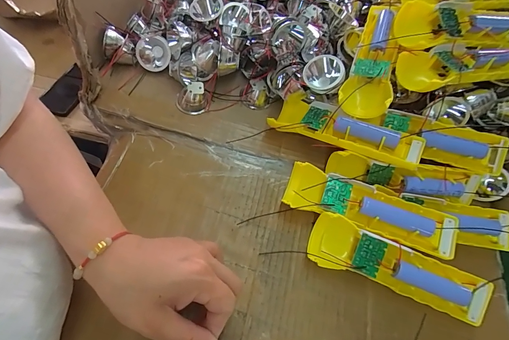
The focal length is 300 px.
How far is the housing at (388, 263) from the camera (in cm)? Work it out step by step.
Edges: (310, 233), (489, 302)
Real size ≈ 17.9 cm
Size in pixels = √((489 - 310)² + (302 - 233)²) = 192 px
Depth = focal length · real size / size in pixels = 300 · 17.9 / 192 = 28.0 cm
